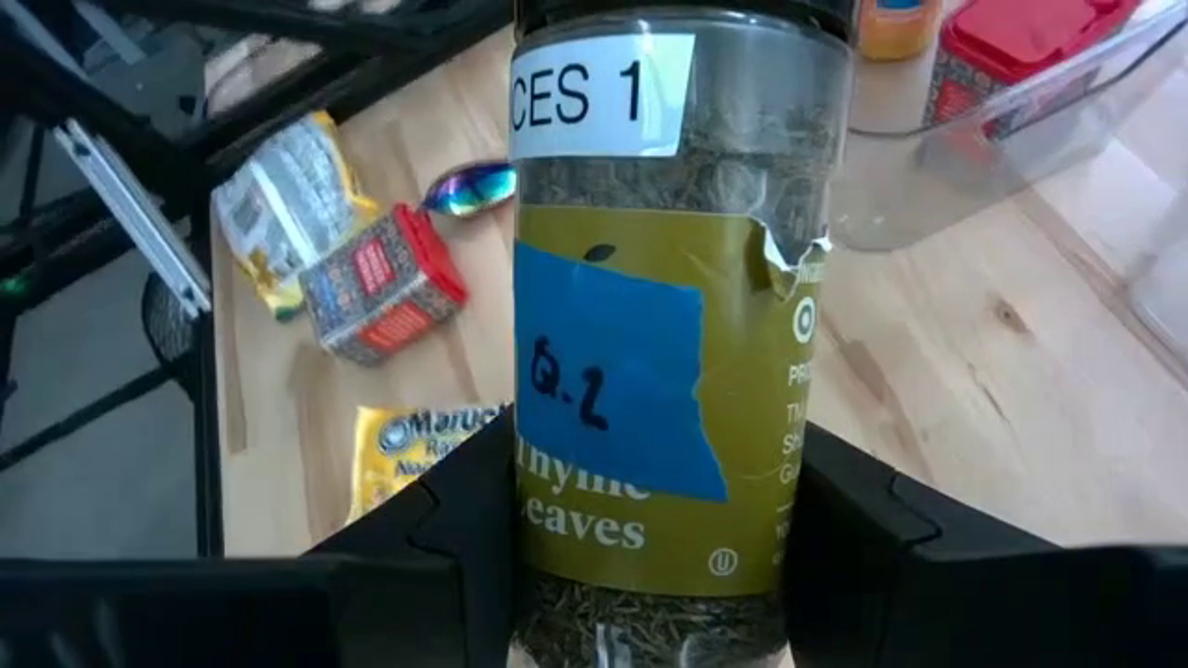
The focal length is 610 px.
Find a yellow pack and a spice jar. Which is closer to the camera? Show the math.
Yellow pack: pixel (405, 436), depth: about 31.2 cm
Spice jar: pixel (682, 101), depth: about 6.2 cm
Compare the depths: 6.2 < 31.2
Answer: spice jar
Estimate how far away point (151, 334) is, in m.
1.03
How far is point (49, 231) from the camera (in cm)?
54.0
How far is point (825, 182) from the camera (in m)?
0.07
